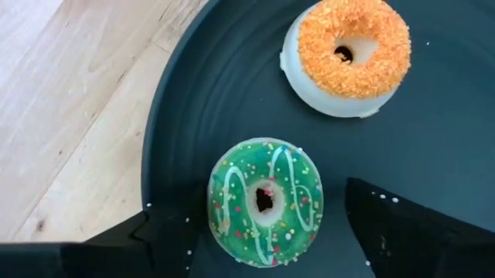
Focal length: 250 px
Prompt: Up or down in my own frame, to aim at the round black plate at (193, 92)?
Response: Up

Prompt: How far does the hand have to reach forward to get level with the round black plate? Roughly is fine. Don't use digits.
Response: Five millimetres

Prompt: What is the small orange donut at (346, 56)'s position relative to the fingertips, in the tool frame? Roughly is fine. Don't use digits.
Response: Twenty-nine millimetres to the right, fifty-three millimetres up, nine millimetres forward

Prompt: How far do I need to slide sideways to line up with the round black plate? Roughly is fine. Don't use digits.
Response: Thirty-three millimetres to the left

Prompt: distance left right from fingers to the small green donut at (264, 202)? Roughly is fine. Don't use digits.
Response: Four millimetres to the left

